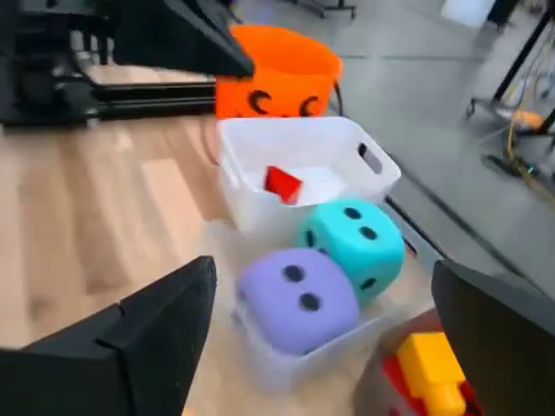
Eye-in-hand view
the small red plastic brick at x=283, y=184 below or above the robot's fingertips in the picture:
above
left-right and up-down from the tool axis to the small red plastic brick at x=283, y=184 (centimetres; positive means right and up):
[-2, -8]
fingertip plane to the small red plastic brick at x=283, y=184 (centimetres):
34
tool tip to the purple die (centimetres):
18
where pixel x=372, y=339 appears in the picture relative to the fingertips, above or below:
below
